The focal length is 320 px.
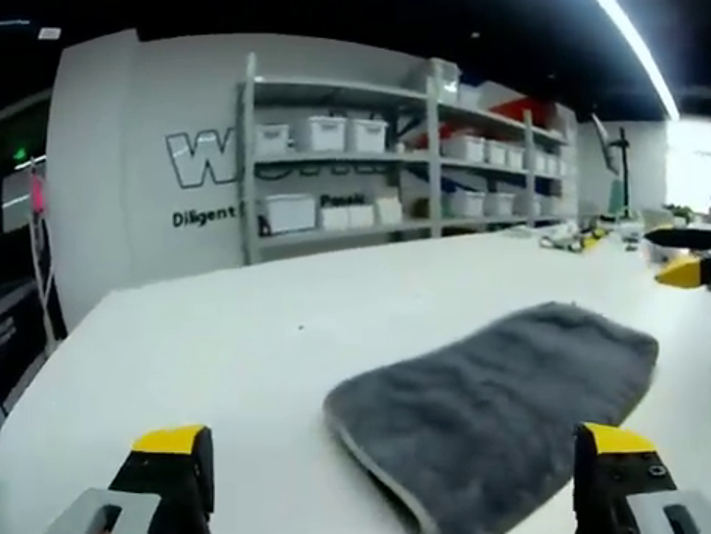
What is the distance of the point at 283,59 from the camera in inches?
98.43

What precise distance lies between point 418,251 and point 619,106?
5696 millimetres

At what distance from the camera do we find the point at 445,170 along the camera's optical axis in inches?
140.82

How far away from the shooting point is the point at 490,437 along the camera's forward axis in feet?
0.600

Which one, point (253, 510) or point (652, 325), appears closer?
point (253, 510)

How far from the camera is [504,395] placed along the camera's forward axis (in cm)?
22.5

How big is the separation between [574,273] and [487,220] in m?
2.638

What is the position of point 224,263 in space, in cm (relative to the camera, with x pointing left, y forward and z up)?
(111.4, 257.6, 3.9)

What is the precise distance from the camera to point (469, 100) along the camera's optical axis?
2.827m

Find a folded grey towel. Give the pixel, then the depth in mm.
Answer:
(493, 409), 211 mm

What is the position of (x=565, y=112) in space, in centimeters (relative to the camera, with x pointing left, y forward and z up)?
(-329.3, 396.3, 260.8)

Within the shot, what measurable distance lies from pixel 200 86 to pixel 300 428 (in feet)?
9.513

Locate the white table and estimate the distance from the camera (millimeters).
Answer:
(233, 366), 361 millimeters

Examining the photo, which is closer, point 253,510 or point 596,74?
point 253,510

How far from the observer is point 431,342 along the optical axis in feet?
1.288

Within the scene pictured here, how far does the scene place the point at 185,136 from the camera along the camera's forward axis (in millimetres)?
2244

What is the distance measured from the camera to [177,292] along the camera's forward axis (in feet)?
2.403

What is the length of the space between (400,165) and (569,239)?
242.7 cm

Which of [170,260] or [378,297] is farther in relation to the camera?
[170,260]
